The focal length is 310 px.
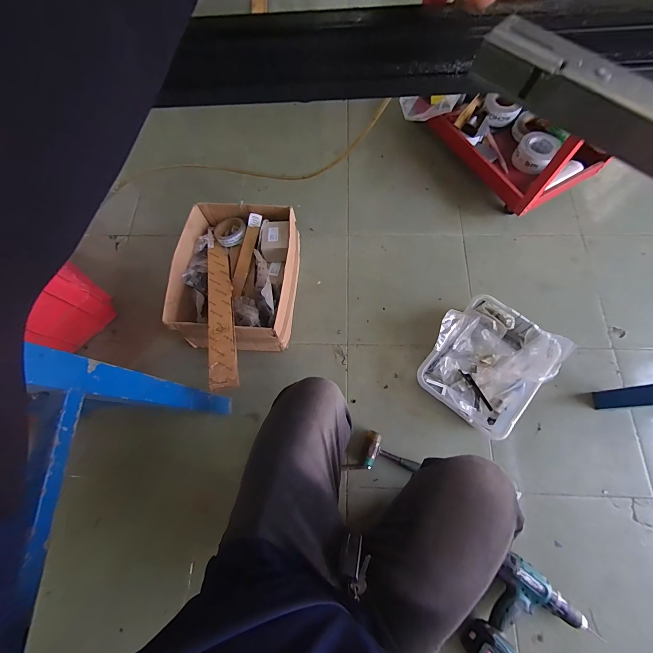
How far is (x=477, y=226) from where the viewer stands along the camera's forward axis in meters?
1.10

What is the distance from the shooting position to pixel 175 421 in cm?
98.3

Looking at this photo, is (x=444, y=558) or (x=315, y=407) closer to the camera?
(x=444, y=558)

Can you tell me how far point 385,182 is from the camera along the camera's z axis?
3.894ft

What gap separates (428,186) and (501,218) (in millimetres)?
287

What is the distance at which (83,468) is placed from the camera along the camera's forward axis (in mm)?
858

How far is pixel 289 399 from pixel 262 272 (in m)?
0.37

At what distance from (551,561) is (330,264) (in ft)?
3.40

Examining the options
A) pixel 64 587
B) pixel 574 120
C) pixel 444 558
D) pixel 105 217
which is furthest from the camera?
pixel 105 217

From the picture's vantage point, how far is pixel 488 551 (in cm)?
42.1

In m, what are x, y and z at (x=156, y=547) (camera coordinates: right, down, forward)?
(-0.534, 0.694, 0.967)

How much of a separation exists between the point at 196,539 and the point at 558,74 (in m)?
1.29

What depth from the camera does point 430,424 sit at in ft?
2.92

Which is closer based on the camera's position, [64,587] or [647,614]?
[647,614]

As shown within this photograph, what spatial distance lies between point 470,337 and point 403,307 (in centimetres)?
22.4

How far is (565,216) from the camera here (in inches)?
43.17

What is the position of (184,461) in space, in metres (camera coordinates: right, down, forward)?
(-0.467, 0.445, 1.012)

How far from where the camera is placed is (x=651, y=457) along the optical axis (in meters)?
0.85

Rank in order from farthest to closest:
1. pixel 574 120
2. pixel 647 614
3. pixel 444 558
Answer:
1. pixel 647 614
2. pixel 444 558
3. pixel 574 120

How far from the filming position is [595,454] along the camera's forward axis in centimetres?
86.4

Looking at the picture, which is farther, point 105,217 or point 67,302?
point 105,217

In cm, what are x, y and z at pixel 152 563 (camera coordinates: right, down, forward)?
(-54.0, 73.7, 95.5)

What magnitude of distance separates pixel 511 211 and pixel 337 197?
2.043 feet
